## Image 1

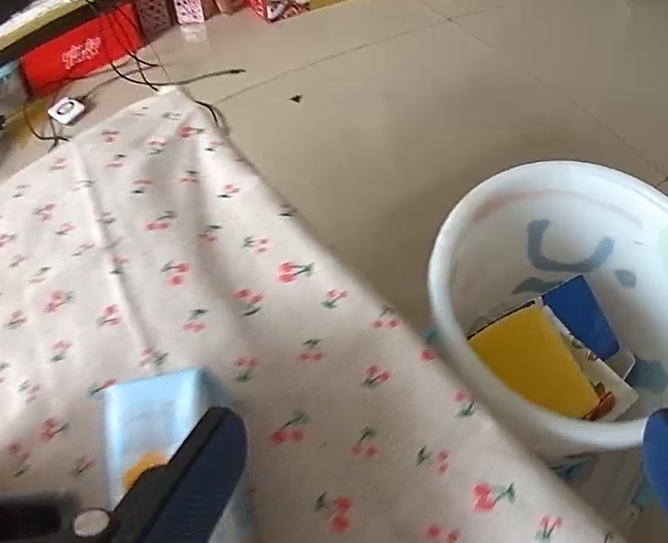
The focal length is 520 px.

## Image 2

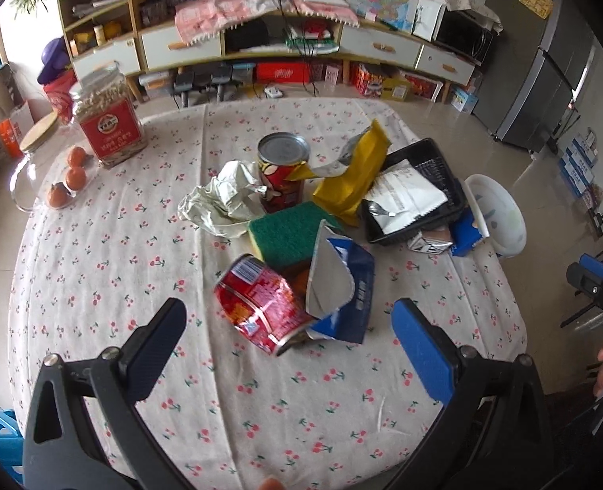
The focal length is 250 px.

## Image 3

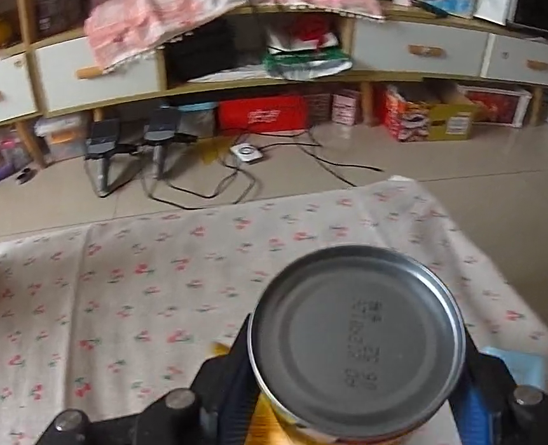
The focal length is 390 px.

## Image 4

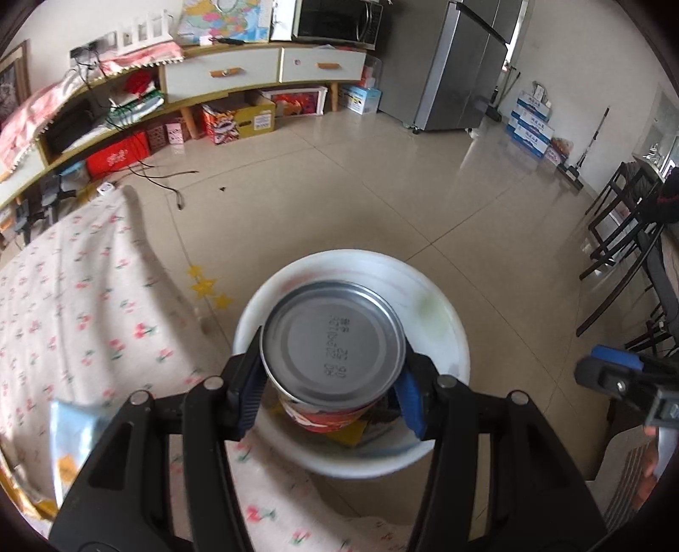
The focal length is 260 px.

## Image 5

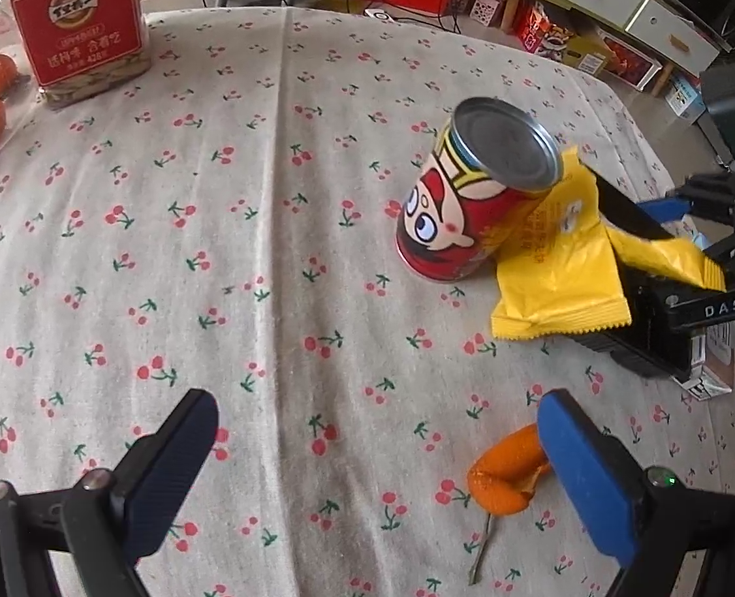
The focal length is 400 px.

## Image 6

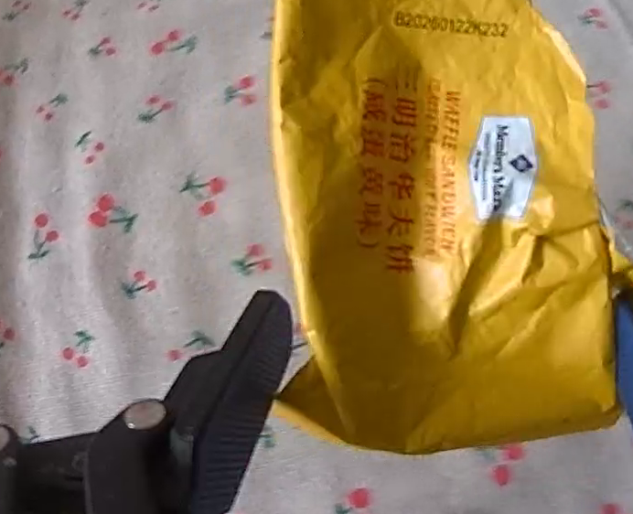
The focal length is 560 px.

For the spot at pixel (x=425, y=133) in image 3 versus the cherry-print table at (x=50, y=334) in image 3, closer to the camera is the cherry-print table at (x=50, y=334) in image 3.
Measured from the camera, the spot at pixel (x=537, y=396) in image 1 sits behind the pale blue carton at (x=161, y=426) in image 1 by 12.2 cm.
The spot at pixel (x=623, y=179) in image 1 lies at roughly 30.2 cm from the camera.
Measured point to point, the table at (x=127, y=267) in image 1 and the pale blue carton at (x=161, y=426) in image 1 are 12.3 cm apart.
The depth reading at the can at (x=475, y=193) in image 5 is 14.5 cm.
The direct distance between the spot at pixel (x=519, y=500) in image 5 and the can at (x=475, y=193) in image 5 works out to 12.5 cm.
